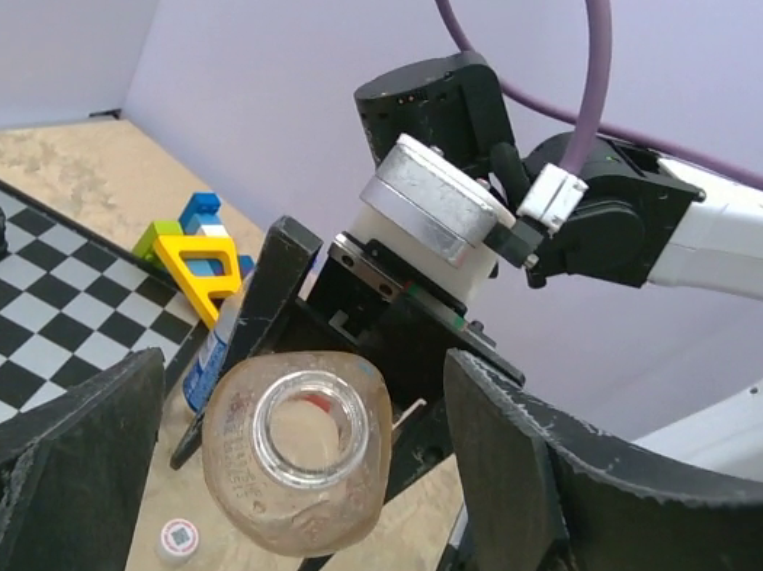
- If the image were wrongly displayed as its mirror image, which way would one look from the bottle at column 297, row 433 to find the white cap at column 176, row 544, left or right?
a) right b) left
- a) right
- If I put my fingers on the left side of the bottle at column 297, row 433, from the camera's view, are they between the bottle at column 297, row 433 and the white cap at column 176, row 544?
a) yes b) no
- a) yes
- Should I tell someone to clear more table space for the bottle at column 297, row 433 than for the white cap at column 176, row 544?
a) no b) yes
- b) yes
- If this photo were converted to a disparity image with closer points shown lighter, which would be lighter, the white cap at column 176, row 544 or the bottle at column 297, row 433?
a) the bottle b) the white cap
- a) the bottle
